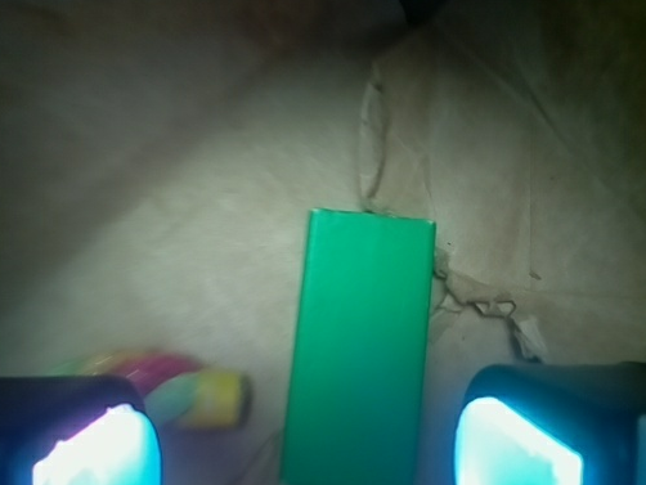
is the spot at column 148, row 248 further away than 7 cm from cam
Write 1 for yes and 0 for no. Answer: 1
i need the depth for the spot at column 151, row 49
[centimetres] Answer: The depth is 10.3 cm.
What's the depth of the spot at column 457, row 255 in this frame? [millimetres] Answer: Around 112 mm.
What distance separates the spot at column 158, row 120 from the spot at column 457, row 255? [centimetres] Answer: They're about 8.6 cm apart.
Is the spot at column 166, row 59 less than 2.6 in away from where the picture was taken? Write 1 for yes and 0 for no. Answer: 0
